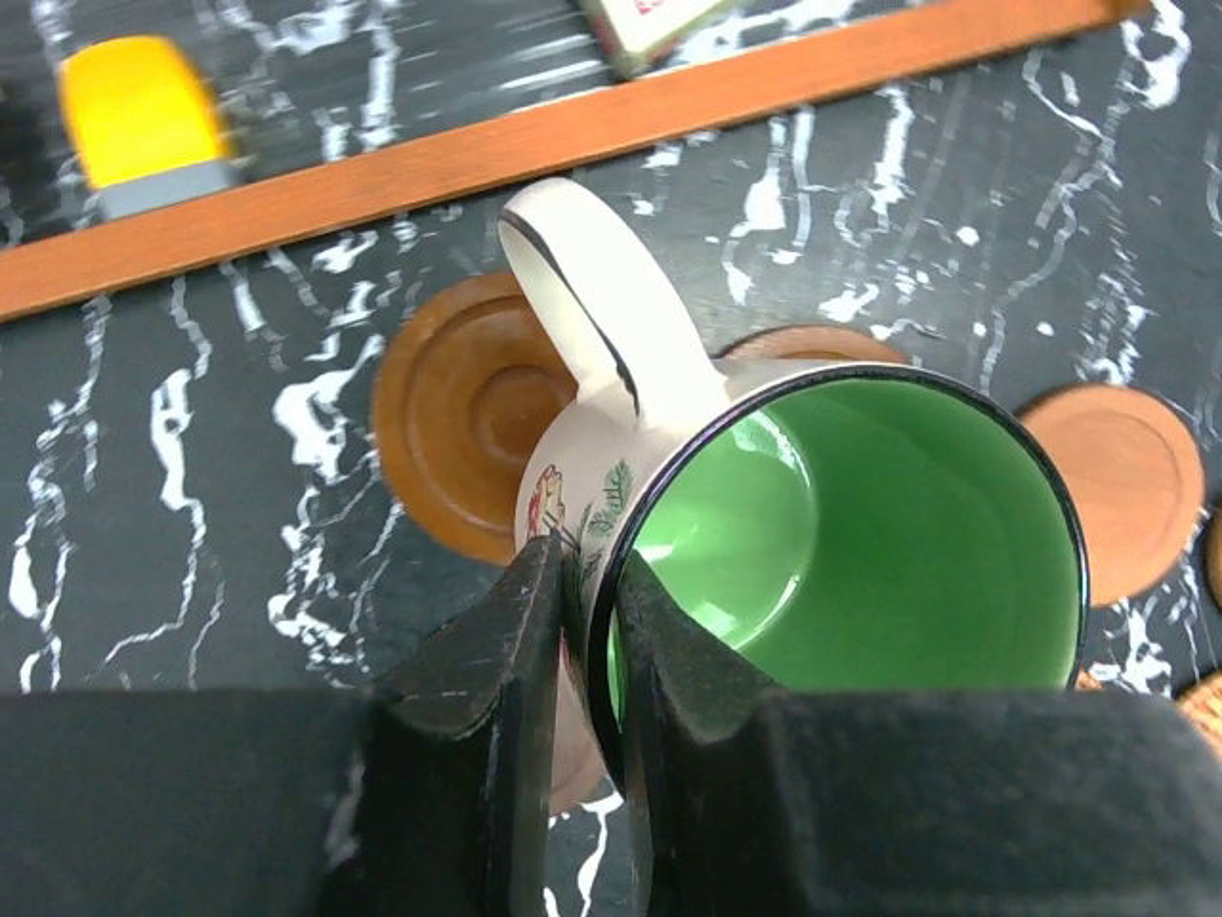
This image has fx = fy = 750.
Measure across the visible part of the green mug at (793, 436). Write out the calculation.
Actual size: about 10.4 cm
Edge pixels: (519, 493), (985, 397)
Apparent size = sqrt((985 - 519)^2 + (493 - 397)^2) = 476 px
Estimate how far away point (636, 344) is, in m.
0.13
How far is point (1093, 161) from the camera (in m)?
0.28
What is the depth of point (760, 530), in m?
0.21
